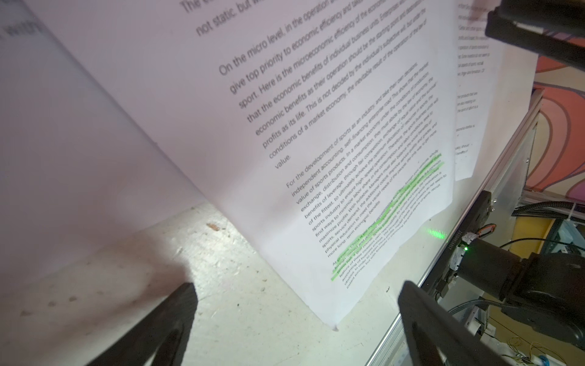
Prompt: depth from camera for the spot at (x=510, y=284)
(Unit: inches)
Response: 9.9

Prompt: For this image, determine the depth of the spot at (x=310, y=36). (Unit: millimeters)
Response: 95

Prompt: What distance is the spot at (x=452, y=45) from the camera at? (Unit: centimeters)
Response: 15.9

